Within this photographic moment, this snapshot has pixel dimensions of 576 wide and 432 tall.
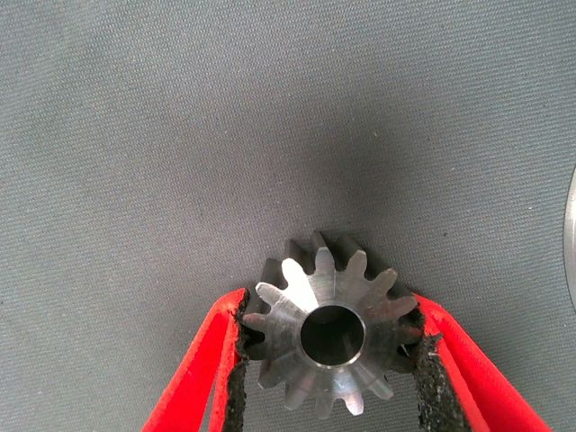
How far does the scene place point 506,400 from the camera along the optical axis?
0.203 ft

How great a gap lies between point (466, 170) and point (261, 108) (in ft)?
0.195

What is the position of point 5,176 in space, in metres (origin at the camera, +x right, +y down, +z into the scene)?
(-0.079, -0.012, 0.094)

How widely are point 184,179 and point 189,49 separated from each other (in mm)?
34

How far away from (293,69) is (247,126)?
0.063ft

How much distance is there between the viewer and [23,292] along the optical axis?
0.325ft

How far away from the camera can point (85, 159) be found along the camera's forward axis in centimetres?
9.4

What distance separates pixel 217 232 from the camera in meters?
0.098

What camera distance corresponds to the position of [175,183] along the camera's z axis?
0.096 m

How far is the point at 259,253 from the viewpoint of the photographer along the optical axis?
3.88 inches

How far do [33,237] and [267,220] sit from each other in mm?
66

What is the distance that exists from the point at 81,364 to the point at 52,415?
0.061ft

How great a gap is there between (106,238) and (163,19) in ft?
0.199

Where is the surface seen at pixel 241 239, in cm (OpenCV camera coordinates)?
(-1.5, 0.6, 9.8)

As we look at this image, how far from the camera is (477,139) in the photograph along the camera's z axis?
0.096 meters

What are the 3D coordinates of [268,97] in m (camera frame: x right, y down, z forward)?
(-0.007, -0.033, 0.093)

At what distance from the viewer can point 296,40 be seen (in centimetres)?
9.2

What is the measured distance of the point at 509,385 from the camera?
0.064 meters
